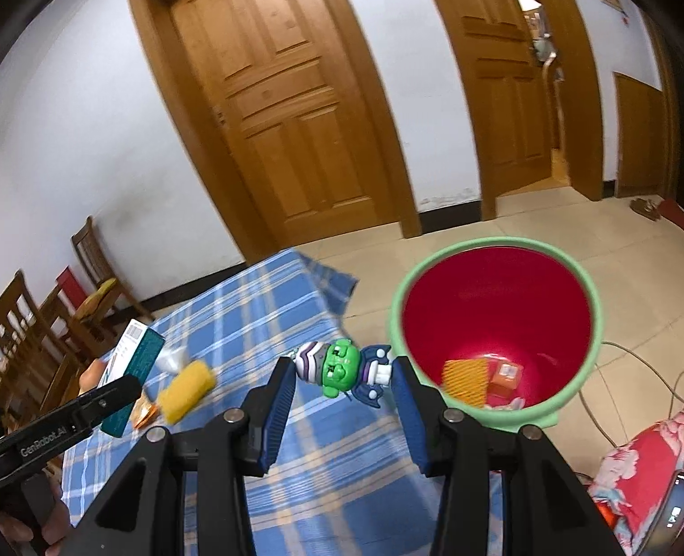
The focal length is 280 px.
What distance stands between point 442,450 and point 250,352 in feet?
0.89

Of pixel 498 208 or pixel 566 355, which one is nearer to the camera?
pixel 566 355

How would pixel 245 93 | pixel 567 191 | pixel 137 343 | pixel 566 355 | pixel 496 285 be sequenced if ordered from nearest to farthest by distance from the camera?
pixel 137 343
pixel 566 355
pixel 496 285
pixel 245 93
pixel 567 191

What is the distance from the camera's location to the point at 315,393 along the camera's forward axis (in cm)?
22.7

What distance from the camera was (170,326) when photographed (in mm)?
404

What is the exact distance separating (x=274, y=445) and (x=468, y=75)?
4.520ft

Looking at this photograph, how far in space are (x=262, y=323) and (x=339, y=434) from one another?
183mm

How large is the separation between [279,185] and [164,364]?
4.438 feet

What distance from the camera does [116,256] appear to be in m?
1.46

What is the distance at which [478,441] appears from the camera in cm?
5.9

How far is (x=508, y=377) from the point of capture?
1.188ft

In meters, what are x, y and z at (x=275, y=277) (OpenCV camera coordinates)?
(-0.102, -0.001, 0.411)

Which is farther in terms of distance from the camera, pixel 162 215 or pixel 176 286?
pixel 176 286

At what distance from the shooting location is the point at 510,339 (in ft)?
1.29

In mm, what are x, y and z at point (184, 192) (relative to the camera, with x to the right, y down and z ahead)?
(-834, -468, 1245)

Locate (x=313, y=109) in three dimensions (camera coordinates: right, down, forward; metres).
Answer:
(-0.143, -0.862, 1.211)

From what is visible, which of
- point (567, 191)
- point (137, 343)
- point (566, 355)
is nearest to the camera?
point (137, 343)

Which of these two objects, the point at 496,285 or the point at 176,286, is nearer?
the point at 496,285

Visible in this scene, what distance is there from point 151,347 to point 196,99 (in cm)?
148.6

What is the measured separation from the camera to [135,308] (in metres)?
1.54

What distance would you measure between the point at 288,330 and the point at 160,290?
183.0 centimetres

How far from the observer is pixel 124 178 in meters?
1.15

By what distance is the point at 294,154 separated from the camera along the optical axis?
4.487 feet
